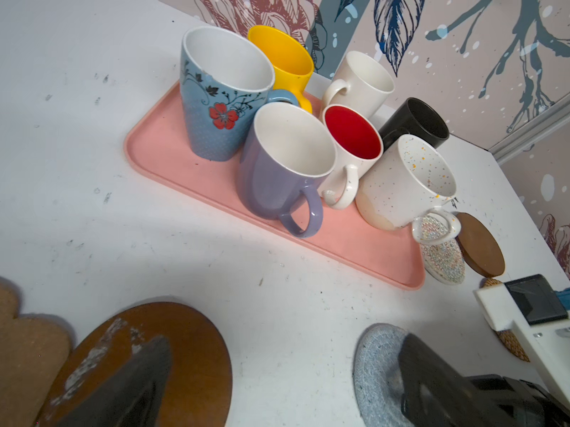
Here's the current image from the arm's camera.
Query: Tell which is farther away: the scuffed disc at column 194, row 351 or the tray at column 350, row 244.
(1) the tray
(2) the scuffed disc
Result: 1
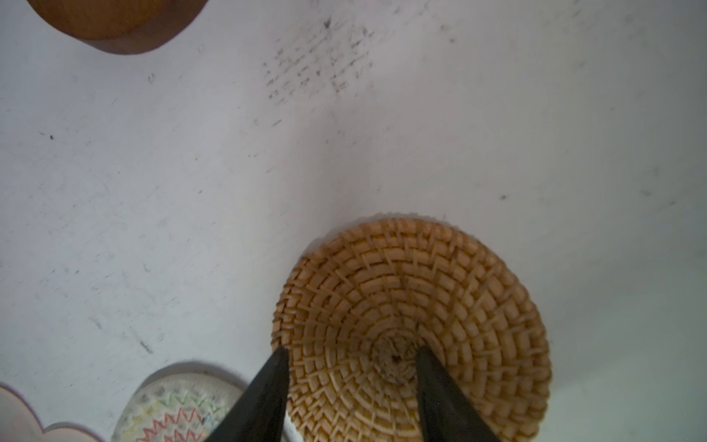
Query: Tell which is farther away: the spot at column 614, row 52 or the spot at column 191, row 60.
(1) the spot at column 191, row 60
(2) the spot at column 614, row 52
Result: 1
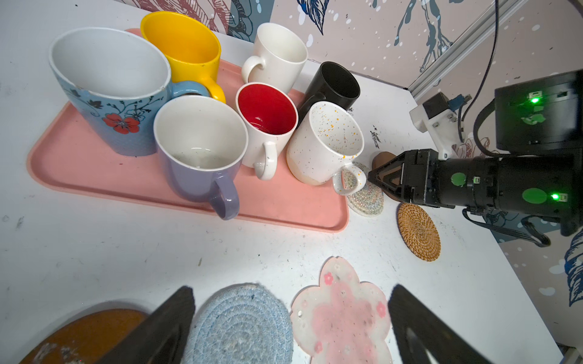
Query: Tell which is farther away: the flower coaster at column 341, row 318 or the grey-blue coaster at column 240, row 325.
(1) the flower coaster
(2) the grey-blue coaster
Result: 1
